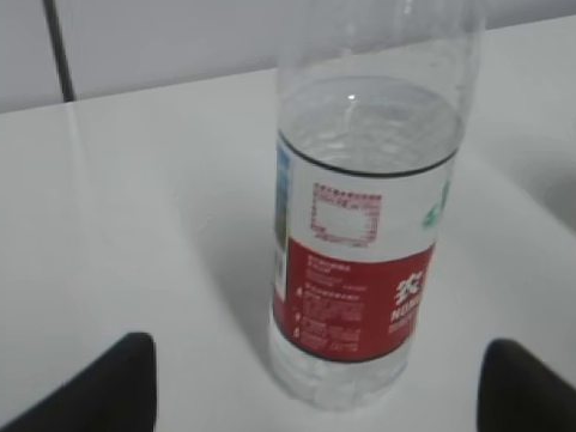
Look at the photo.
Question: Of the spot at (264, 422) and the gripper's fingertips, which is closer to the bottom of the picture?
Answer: The spot at (264, 422)

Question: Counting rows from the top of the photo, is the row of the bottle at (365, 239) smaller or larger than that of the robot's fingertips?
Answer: Smaller

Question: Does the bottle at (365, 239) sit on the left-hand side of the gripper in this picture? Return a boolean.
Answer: False

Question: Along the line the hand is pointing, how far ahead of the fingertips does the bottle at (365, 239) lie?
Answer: 6.9 centimeters

